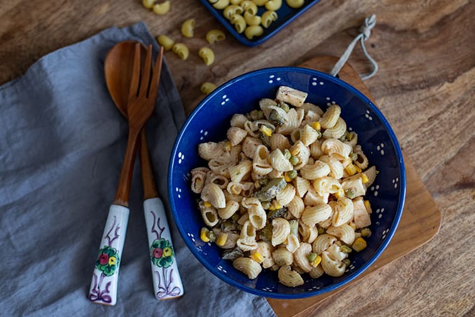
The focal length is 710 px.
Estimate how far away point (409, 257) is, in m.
0.735
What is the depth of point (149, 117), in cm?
74.7
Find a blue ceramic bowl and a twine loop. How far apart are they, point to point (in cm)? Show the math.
Blue ceramic bowl: at (247, 101), depth ≈ 70.3 cm
Twine loop: at (351, 46), depth ≈ 74.2 cm
Difference across the image ≈ 12.5 cm
Depth difference = 74.2 - 70.3 = 3.9 cm
Distance = √(difference across the image² + depth difference²) = √(12.5² + 3.9²) = 13.1 cm
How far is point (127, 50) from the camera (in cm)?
76.5
